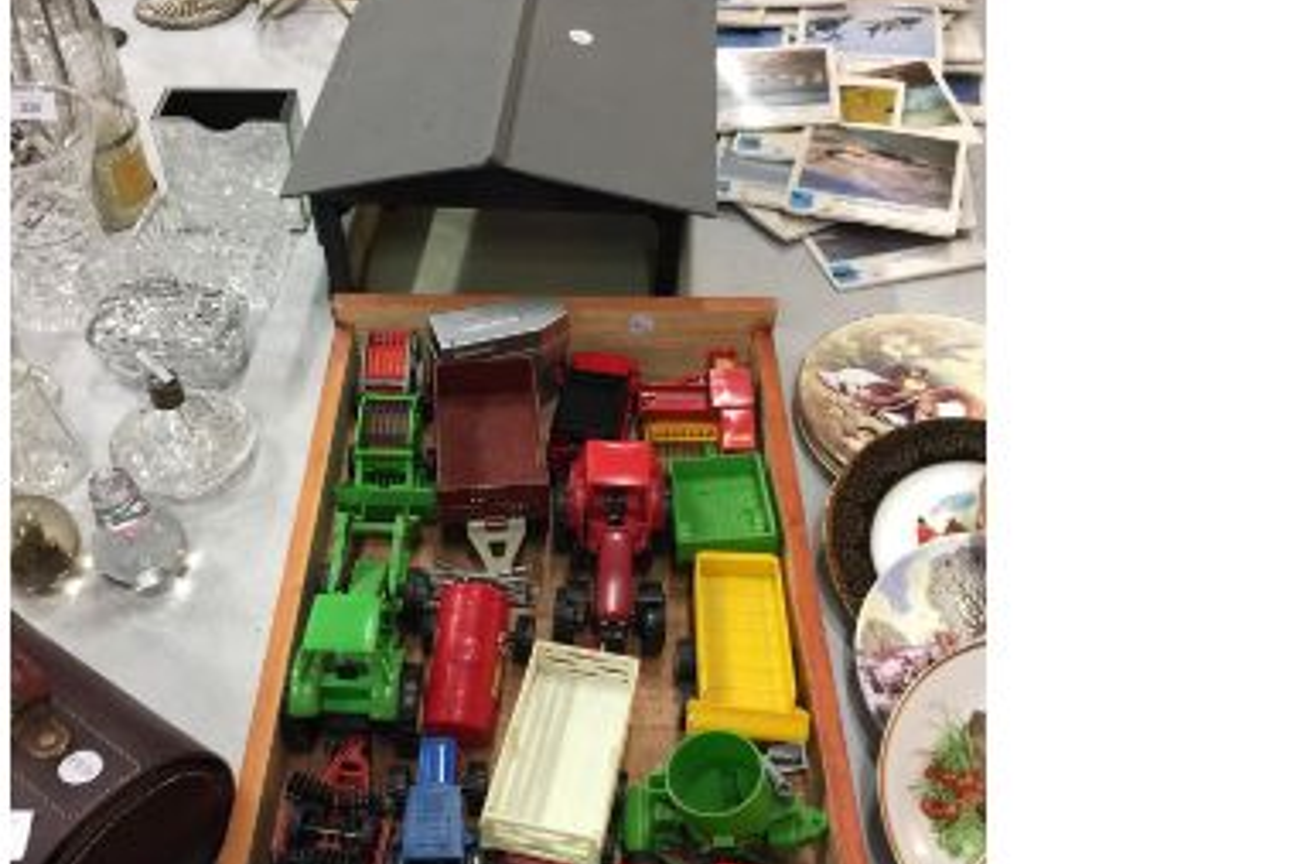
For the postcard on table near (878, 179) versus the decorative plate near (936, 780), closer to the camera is the decorative plate.
